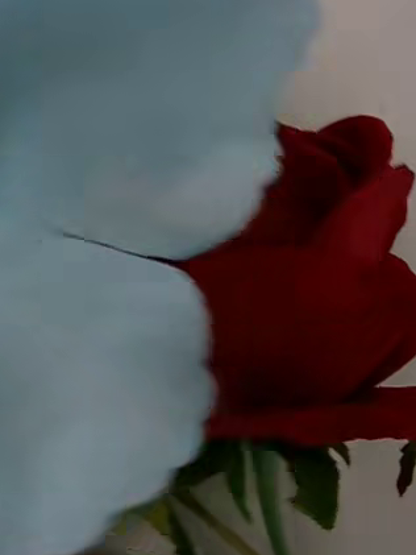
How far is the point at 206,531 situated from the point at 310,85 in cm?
14.3

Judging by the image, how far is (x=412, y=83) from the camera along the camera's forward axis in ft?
0.598

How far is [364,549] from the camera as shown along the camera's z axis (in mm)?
148

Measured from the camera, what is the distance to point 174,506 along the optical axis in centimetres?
14.1

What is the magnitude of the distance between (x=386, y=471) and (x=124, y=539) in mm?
81

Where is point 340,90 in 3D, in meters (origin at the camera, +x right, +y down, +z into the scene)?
(0.043, -0.061, 0.177)

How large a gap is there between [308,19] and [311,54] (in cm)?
1.2

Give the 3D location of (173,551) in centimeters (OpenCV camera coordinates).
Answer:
(-1.0, 7.7, 13.7)

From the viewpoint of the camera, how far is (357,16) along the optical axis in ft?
0.602

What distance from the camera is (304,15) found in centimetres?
17.6

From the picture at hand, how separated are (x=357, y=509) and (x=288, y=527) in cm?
2.2

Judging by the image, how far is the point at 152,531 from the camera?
13.8cm

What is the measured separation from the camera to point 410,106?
7.10 inches

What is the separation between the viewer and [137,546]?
0.446 ft

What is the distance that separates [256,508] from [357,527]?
32 mm

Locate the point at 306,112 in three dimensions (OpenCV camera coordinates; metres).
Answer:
(0.031, -0.053, 0.173)

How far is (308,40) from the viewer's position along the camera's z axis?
0.177 meters

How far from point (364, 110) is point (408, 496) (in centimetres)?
12.4
